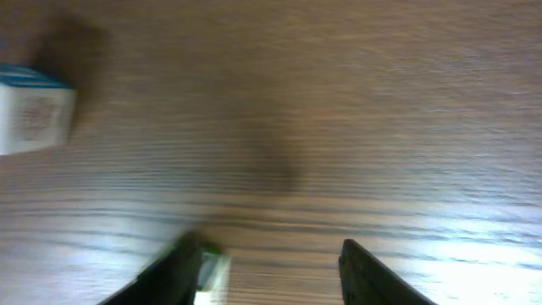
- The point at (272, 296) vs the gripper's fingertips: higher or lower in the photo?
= lower
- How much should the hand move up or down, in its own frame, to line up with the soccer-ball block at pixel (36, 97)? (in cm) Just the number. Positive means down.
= -4.4
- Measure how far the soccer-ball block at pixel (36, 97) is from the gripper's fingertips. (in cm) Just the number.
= 11.6
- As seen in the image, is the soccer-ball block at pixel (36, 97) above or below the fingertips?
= above
